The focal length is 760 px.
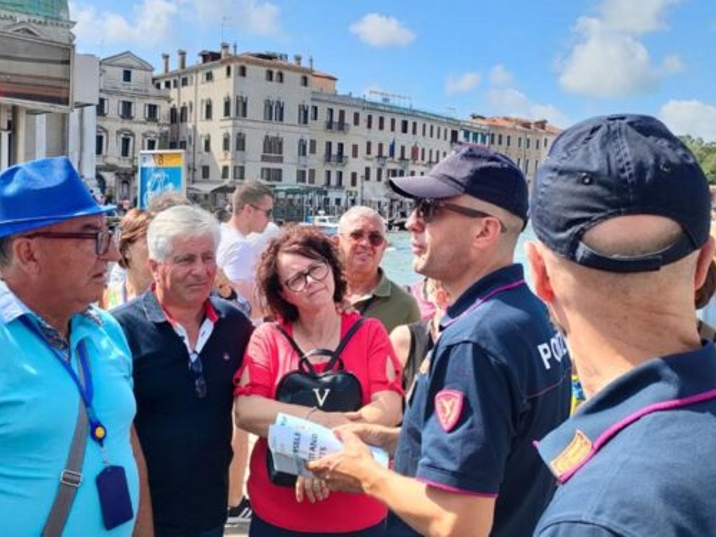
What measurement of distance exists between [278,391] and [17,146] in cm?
1934

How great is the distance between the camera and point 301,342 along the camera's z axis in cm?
276

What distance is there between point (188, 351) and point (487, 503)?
1308 millimetres

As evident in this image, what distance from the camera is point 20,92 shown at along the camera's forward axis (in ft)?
57.8

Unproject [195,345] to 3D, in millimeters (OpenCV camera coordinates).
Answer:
(-584, 278, 2712)

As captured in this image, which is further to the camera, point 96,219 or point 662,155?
point 96,219

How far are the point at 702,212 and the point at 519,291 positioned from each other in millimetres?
902

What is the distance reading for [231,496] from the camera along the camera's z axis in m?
2.96

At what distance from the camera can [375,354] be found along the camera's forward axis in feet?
9.13

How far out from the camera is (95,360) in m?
2.14

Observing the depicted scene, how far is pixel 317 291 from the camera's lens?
277cm

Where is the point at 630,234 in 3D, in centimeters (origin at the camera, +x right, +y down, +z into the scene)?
(40, -5, 115)

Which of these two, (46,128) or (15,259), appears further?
(46,128)

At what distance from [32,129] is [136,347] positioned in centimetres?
2193

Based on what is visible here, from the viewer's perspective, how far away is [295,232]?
2949 millimetres

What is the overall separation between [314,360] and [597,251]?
1.66 m

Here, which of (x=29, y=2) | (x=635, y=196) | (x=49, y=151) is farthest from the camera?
(x=29, y=2)

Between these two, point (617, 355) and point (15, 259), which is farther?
point (15, 259)

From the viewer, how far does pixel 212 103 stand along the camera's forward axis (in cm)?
5959

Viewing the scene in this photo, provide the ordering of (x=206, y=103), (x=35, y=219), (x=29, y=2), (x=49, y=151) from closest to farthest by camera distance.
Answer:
(x=35, y=219) < (x=49, y=151) < (x=29, y=2) < (x=206, y=103)

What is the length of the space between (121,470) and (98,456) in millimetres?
83

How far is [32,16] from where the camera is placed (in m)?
33.6

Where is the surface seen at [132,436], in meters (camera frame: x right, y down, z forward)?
(-0.74, 0.55, 2.46)
